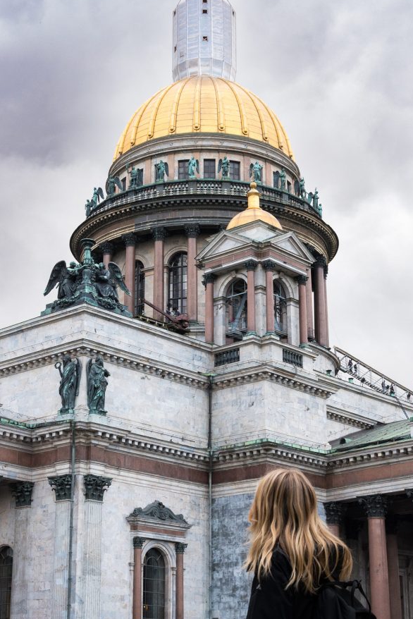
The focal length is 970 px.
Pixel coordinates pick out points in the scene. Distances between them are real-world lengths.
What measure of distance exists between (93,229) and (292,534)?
53.4 m

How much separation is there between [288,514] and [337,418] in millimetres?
42342

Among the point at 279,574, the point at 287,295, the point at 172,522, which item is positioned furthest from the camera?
the point at 287,295

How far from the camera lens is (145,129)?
59708 millimetres

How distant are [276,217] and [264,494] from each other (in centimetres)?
5041

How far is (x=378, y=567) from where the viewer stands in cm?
3926

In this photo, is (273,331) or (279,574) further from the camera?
(273,331)

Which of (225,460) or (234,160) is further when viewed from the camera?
(234,160)

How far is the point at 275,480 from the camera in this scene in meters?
5.79

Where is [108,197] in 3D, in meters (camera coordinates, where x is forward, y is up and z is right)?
(58.01, 6.69, -5.84)

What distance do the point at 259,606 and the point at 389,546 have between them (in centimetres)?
3906

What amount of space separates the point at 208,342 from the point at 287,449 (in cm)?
659

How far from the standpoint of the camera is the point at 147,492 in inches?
1492

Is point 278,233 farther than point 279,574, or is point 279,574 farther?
point 278,233

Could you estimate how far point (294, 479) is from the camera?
19.0 ft

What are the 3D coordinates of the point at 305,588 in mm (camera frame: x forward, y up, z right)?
(5592, -1606, 571)

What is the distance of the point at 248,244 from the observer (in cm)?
4396

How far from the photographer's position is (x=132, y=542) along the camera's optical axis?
36656mm

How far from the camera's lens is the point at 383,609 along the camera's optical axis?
1516 inches

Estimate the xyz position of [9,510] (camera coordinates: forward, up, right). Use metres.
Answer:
(37.12, -7.67, -7.54)

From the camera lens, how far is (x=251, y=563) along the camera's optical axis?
19.3 feet

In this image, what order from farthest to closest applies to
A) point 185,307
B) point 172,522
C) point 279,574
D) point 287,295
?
1. point 185,307
2. point 287,295
3. point 172,522
4. point 279,574

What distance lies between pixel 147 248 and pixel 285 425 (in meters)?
18.8
